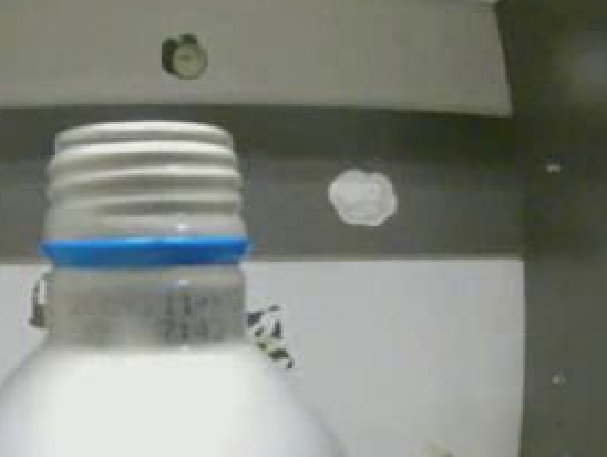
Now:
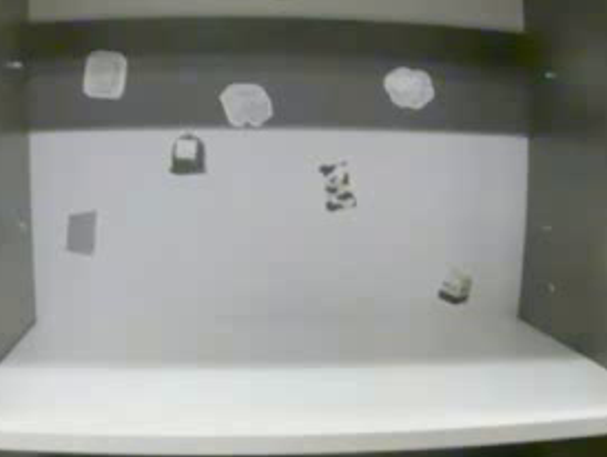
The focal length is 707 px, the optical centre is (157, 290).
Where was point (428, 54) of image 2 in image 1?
[386, 150]
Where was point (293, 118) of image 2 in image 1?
hidden
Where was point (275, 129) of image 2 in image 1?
hidden
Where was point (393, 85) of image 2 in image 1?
[340, 194]
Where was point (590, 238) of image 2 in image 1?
out of view
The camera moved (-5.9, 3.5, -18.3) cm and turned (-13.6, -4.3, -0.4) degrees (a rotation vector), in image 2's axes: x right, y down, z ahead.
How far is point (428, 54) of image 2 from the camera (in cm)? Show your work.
Match in image 1: (386, 150)
Lens distortion: too large to triangulate
Depth ≈ 59.8 cm
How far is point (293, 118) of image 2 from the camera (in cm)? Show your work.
Match in image 1: hidden, so can't triangulate
Depth ≈ 62.1 cm
